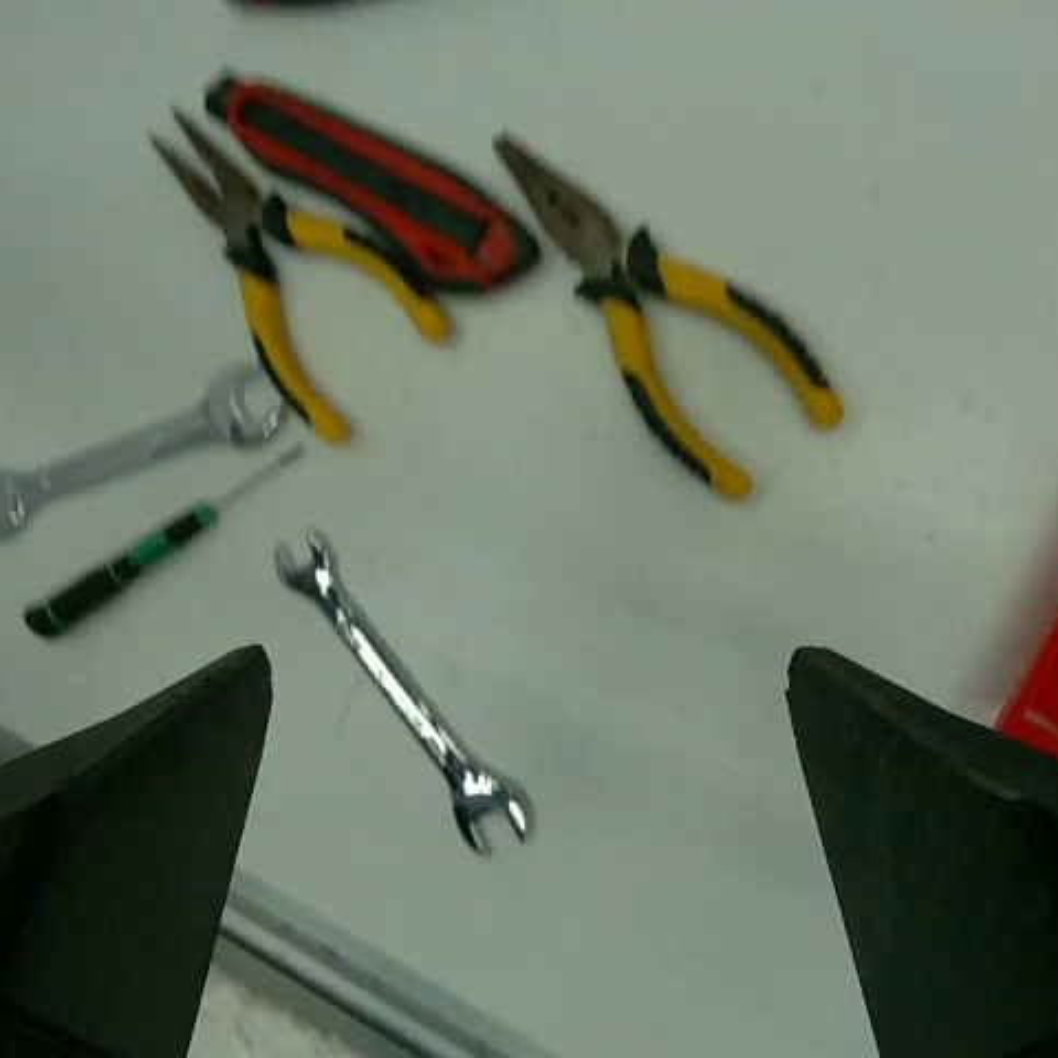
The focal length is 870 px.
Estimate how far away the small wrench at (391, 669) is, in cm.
34.2
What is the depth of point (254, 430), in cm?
35.3
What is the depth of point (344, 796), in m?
0.343
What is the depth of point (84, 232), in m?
0.382
